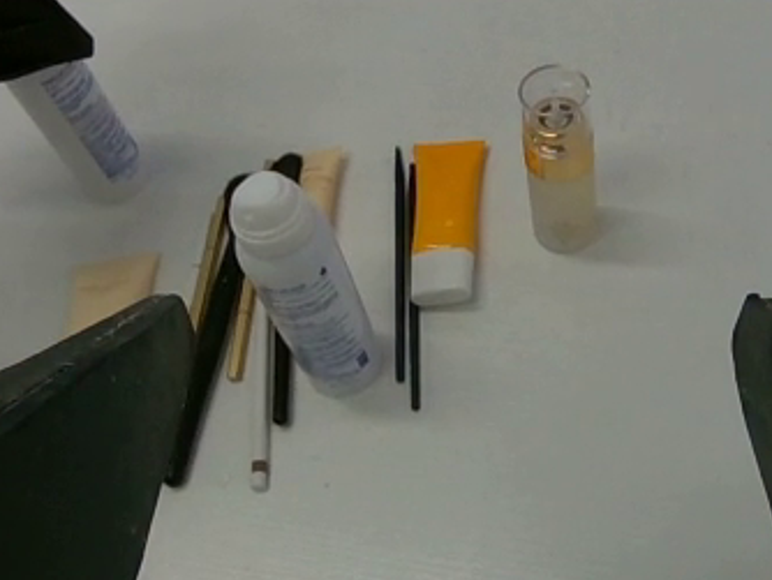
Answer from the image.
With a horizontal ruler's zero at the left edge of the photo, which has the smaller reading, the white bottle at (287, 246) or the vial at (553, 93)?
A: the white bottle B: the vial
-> A
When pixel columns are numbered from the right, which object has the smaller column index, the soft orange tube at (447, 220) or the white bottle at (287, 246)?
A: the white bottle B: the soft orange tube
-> B
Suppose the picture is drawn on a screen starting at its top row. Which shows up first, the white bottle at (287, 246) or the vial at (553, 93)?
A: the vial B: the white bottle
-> A
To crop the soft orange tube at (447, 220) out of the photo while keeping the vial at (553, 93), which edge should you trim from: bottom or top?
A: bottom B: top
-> A
